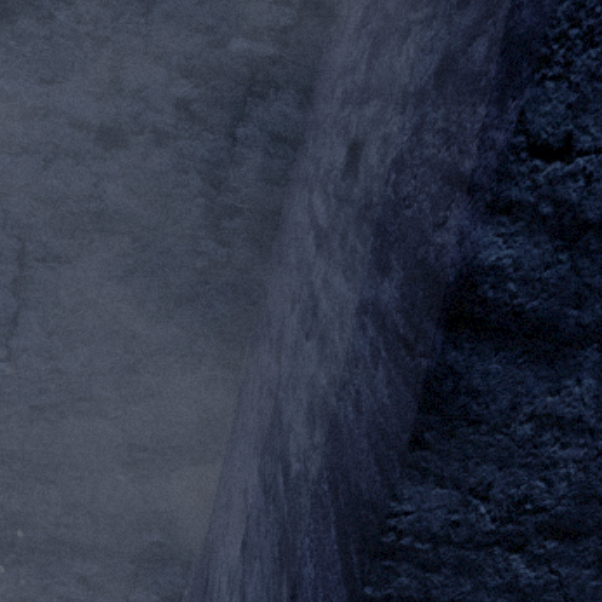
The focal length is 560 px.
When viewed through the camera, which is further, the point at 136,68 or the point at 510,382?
the point at 136,68

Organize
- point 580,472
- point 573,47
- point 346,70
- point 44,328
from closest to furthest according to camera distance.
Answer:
point 573,47, point 580,472, point 346,70, point 44,328

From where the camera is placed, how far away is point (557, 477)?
112 centimetres

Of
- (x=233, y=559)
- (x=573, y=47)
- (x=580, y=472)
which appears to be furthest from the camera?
(x=233, y=559)

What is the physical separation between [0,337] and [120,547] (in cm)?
172

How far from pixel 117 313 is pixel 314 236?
182 cm

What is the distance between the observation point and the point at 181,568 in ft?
14.0

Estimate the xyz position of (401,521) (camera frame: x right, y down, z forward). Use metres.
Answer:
(0.18, 0.39, 1.12)

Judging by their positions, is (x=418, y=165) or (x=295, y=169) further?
(x=295, y=169)

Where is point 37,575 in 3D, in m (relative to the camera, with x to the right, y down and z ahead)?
(-1.86, 1.87, 4.18)

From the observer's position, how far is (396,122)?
145 cm

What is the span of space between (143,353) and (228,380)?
0.58m

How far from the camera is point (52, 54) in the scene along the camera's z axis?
2.93 metres

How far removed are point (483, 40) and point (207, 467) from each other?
3527 mm

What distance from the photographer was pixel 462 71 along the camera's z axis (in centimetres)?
109

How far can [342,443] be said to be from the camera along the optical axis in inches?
56.1

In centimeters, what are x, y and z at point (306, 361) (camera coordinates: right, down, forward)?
(1, 19, 197)

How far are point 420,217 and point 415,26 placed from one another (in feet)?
2.08

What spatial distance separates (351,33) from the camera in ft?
7.59

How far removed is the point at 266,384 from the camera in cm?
267

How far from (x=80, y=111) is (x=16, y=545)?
301cm

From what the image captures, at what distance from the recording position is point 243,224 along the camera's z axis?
11.2 feet
